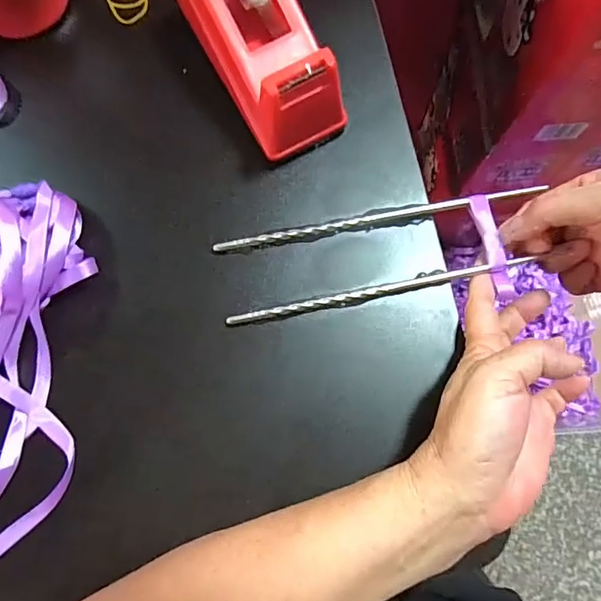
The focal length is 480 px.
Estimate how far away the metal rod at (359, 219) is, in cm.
31.9
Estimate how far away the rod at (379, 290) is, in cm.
30.9
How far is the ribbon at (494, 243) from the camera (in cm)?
31.2
